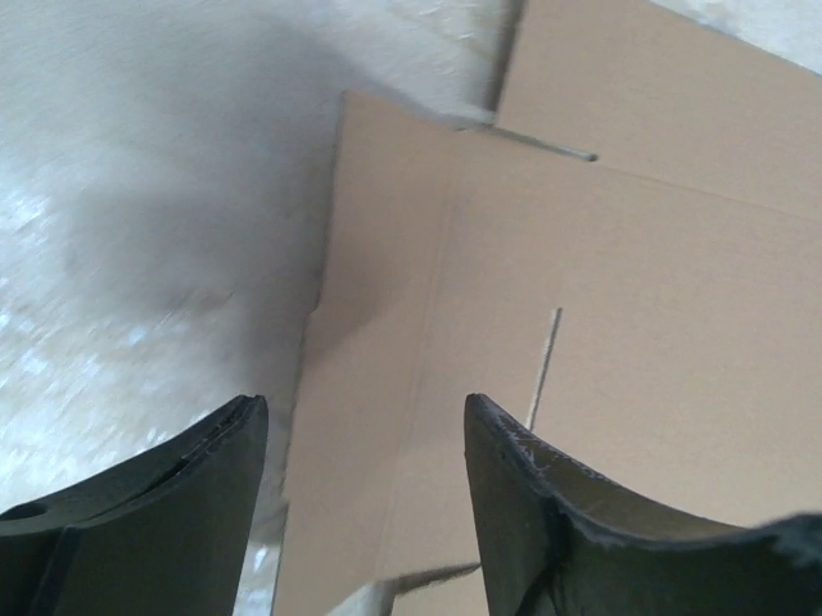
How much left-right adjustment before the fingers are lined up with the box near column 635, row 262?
right 11.6 centimetres
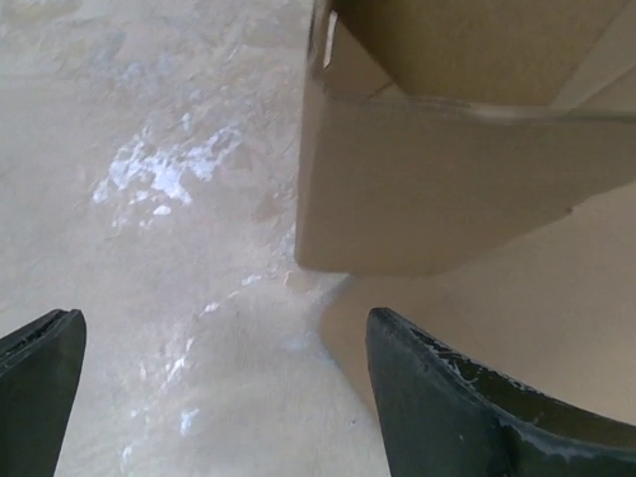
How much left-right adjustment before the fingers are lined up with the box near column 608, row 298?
right 16.7 centimetres
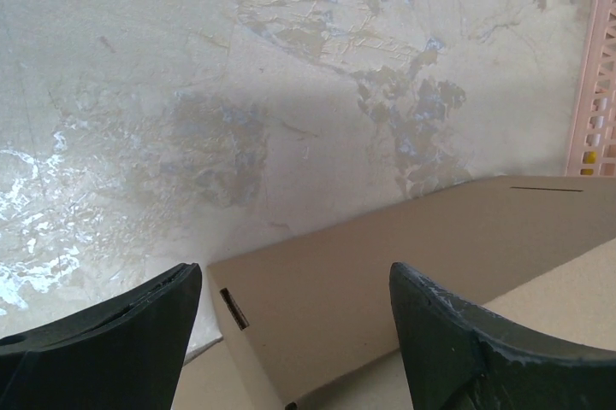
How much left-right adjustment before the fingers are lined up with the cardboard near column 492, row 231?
right 12.2 centimetres
